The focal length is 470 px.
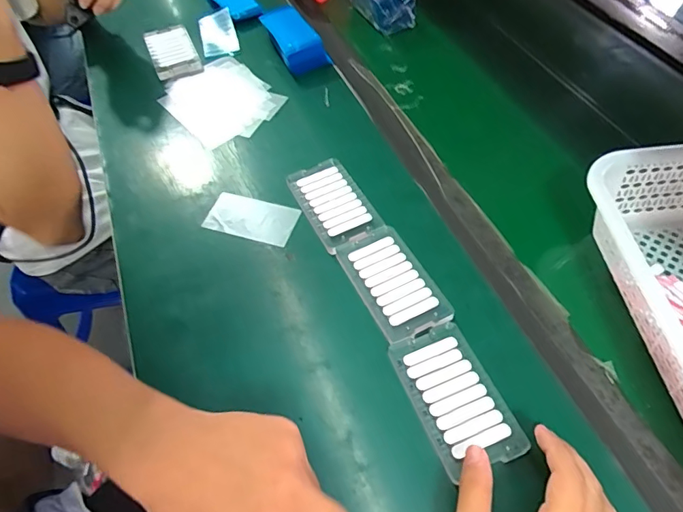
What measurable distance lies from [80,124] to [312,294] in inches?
22.98

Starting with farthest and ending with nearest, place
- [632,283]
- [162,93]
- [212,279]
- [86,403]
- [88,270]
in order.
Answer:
[88,270] → [162,93] → [212,279] → [632,283] → [86,403]

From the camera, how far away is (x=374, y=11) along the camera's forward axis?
2.399ft

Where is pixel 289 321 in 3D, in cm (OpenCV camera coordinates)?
(-5.0, 6.3, 45.8)

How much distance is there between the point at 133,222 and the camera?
1.837 ft

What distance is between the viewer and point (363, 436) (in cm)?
39.4

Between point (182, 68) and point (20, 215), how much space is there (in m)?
0.300

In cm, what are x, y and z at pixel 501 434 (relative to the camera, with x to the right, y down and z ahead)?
(12.8, 14.2, 37.9)

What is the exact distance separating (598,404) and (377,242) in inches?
9.67

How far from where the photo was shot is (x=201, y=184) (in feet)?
1.886

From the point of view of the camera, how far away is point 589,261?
0.513 m

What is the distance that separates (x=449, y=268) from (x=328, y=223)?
0.139 meters

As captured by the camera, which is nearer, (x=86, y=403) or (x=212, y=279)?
(x=86, y=403)

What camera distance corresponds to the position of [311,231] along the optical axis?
1.700 feet

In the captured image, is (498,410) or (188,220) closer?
(498,410)

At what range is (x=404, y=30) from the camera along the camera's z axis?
0.765 metres

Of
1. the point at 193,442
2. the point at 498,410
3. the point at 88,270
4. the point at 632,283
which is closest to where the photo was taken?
the point at 193,442

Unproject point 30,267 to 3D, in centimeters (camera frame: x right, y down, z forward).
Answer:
(-51.1, 2.0, 77.8)

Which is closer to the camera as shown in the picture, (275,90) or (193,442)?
(193,442)

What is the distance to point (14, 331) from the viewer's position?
35.8cm

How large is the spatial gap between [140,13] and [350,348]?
2.879 feet

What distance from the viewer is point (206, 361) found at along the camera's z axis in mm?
443

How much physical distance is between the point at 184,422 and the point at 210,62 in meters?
0.611
